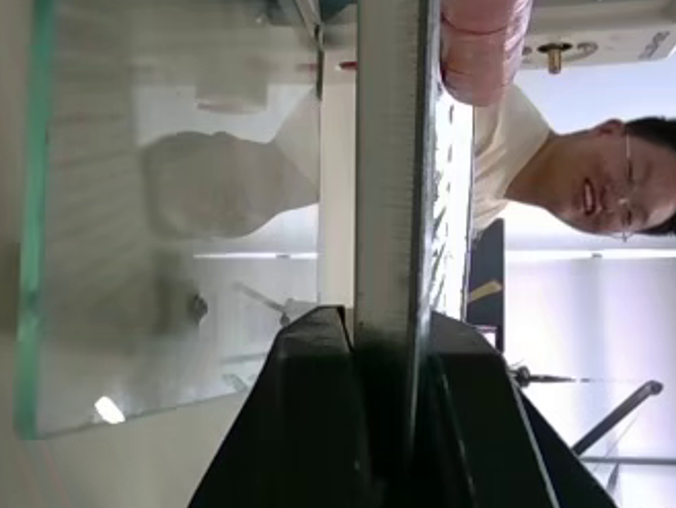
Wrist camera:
(1) How far is the spot at pixel <399, 301> from me, looking through this camera? (Unit: millimetres)
Solution: Around 73 millimeters
(2) please estimate depth for the spot at pixel <105, 482>
(Unit: millimetres)
Solution: Around 200 millimeters
(3) What's the distance from my viewpoint to the spot at pixel <496, 406>? (Unit: millimetres)
Solution: Around 72 millimeters
(4) Give an estimate of the distance between the spot at pixel <327, 367> and the spot at pixel <377, 391>. (Unit: millimetres)
Solution: Around 5 millimeters
(5) Report the depth value at the spot at pixel <393, 328>. (Unit: millimetres)
Solution: Around 74 millimeters
(6) Now determine: the spot at pixel <377, 391> or the spot at pixel <664, 206>, which is farther from the camera?
Solution: The spot at pixel <664, 206>
(7) What's the depth of the spot at pixel <327, 367> in this frame? (Unit: millimetres)
Solution: Around 75 millimeters
(8) Distance, the spot at pixel <105, 482> to the spot at pixel <664, 206>? (Unit: millimetres)
Solution: Around 910 millimeters
